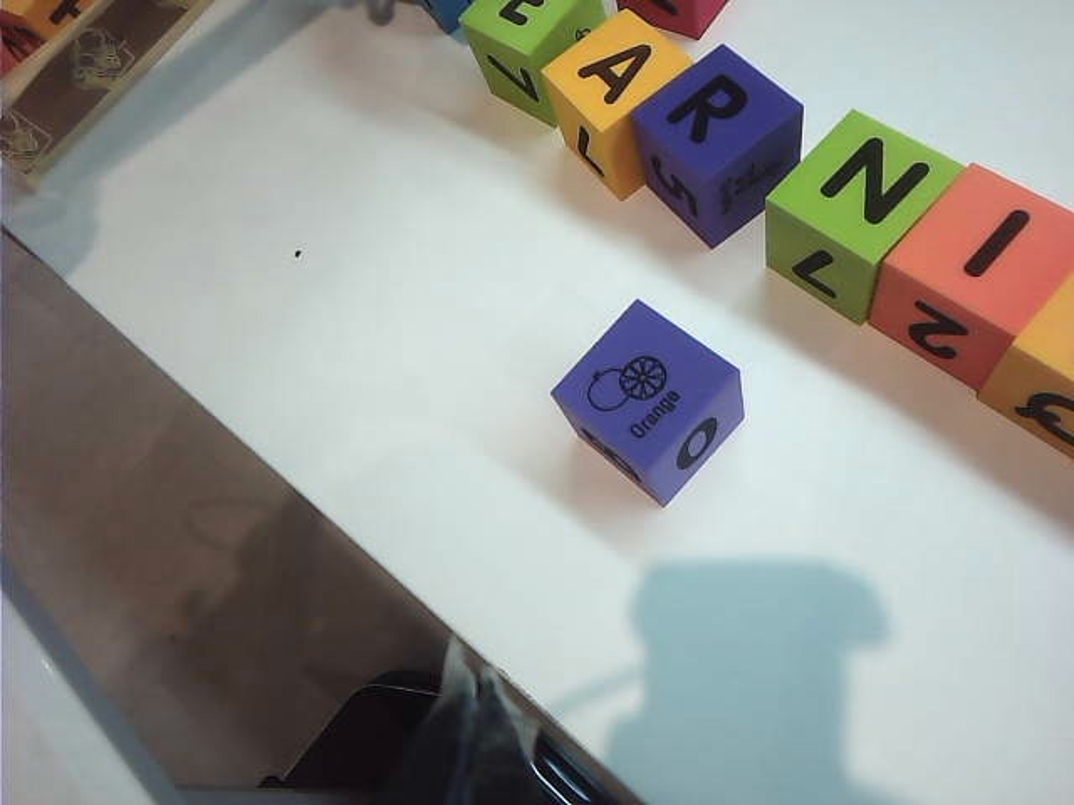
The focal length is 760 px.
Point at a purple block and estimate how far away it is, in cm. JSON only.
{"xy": [650, 394], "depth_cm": 28.6}
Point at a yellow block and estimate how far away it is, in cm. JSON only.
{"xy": [1031, 384], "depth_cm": 26.9}
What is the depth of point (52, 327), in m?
1.554
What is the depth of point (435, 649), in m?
1.110
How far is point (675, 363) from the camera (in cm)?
28.8
